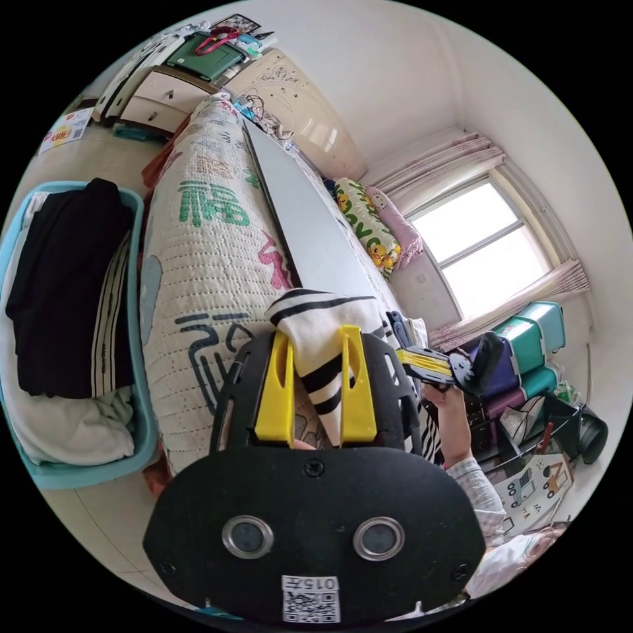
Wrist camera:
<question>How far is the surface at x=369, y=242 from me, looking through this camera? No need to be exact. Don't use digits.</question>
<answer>One hundred sixty-five centimetres.</answer>
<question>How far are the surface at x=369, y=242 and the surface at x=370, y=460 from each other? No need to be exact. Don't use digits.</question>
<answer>One hundred eighty-six centimetres.</answer>
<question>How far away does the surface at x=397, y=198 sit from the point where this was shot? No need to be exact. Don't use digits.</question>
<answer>Two hundred nine centimetres.</answer>
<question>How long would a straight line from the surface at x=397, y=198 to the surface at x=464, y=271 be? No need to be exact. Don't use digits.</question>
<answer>One hundred thirty-seven centimetres.</answer>
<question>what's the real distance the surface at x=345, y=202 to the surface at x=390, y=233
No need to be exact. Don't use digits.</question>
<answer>Fifty-nine centimetres.</answer>
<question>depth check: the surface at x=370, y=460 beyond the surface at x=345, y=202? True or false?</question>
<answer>False.</answer>
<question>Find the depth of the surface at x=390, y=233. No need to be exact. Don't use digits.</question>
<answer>One hundred sixty-nine centimetres.</answer>
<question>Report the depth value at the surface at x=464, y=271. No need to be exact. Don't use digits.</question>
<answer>Two hundred centimetres.</answer>
